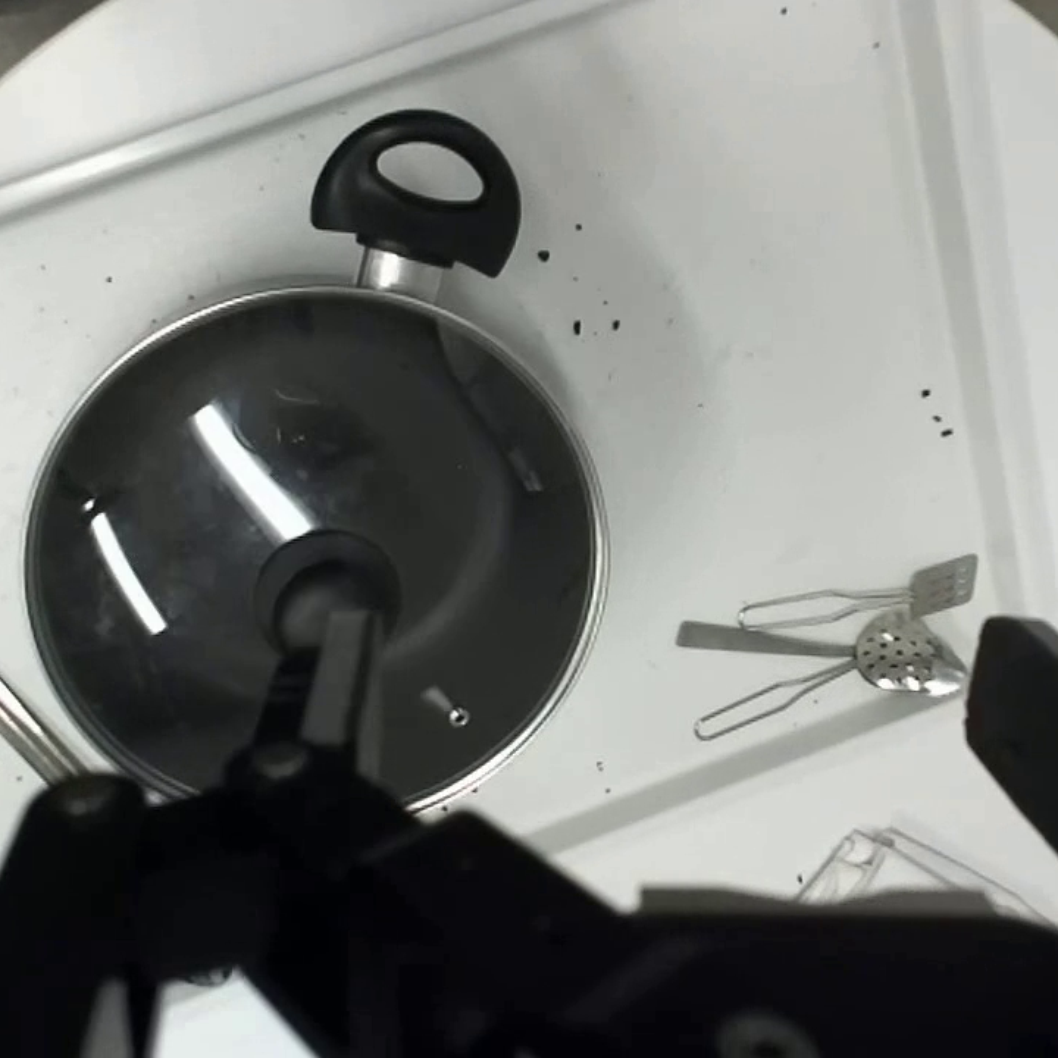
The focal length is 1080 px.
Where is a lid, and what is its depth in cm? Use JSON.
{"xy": [321, 420], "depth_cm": 50.5}
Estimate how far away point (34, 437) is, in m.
0.557
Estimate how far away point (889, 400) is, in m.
0.594
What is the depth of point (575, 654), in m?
0.479
